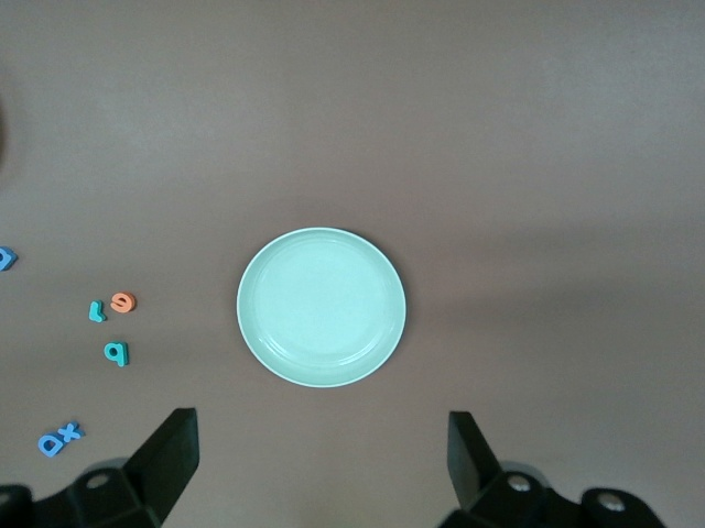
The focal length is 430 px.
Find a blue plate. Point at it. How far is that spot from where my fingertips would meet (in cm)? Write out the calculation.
Where the fingertips would meet: pixel (327, 420), depth ~ 16.4 cm
Blue plate: pixel (322, 303), depth ~ 52.2 cm
Forward = object depth - fingertip depth = 52.2 - 16.4 = 35.8 cm
Right of the fingertips ~ -3.0 cm
Down from the fingertips ~ -1.4 cm
Total distance = sqrt(forward**2 + right**2 + down**2) = sqrt(35.8**2 + (-3.0)**2 + (-1.4)**2) = 36.0 cm
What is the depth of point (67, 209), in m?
0.505
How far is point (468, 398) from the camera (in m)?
0.551
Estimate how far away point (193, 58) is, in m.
0.461
